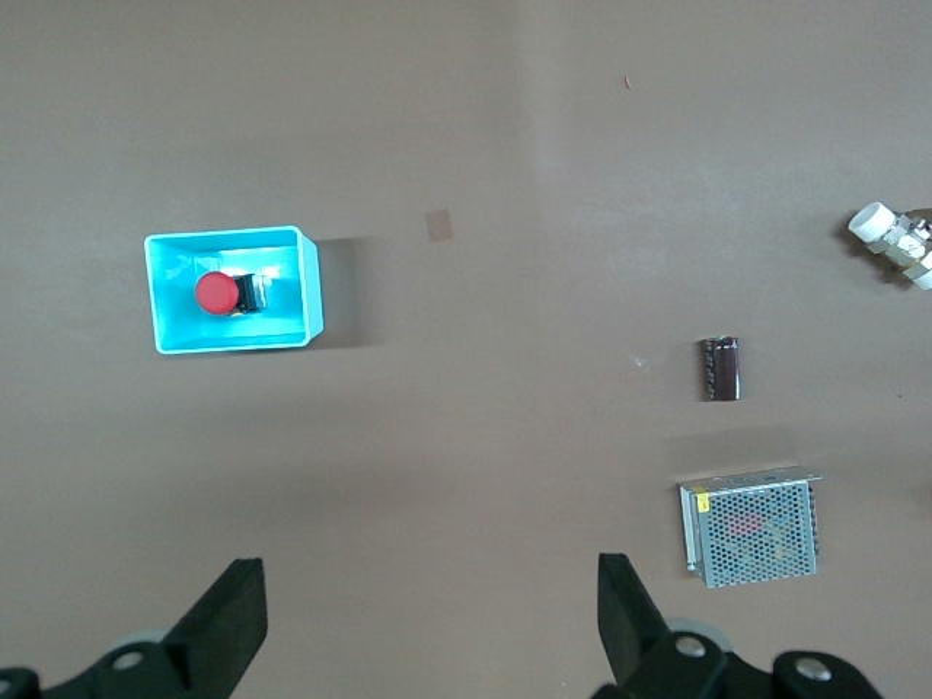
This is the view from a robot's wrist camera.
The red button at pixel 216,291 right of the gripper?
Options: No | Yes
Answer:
No
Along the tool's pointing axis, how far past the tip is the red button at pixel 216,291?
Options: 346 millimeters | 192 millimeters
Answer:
346 millimeters
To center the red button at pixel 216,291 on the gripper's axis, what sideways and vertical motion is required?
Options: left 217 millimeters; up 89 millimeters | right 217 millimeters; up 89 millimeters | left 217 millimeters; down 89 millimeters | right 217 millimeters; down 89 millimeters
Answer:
left 217 millimeters; up 89 millimeters
